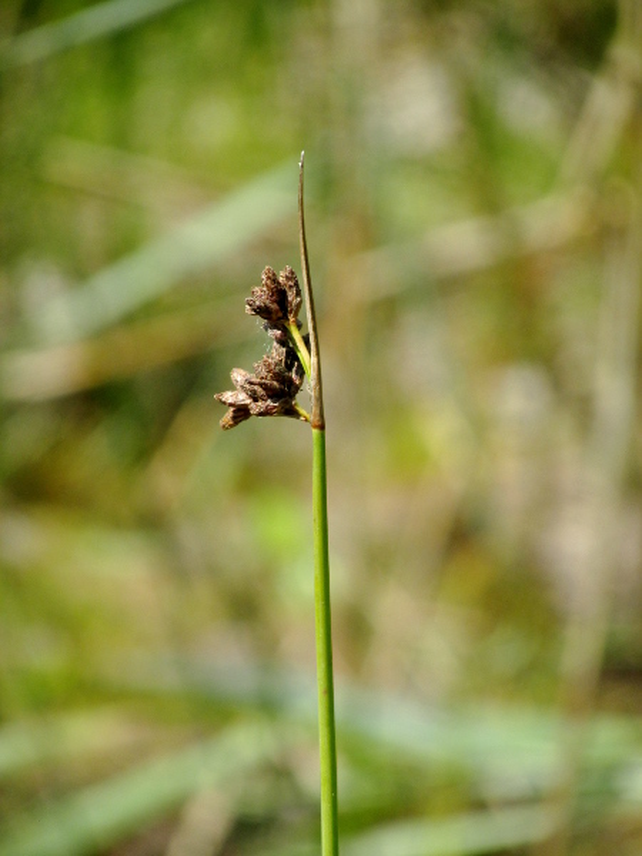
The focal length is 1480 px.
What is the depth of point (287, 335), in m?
0.199
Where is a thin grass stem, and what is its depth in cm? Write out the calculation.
Position in the image: (320, 558)
Opposite edges: (303, 159), (331, 855)
Size in pixels = sqrt((331 - 303)**2 + (855 - 159)**2) = 697 px
Real size ~ 8.4 cm
Distance from the camera = focal length * real size / size in pixels = 1480 * 8.4 / 697 = 17.8 cm
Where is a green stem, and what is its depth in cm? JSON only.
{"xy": [300, 347], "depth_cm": 19.4}
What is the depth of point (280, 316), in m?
0.199
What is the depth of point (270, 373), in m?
0.198
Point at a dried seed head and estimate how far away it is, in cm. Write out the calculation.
Position in the image: (274, 364)
Opposite edges: (257, 415), (287, 267)
Size in pixels = sqrt((287 - 257)**2 + (415 - 267)**2) = 151 px
Real size ~ 2.0 cm
Distance from the camera = focal length * real size / size in pixels = 1480 * 2.0 / 151 = 19.6 cm
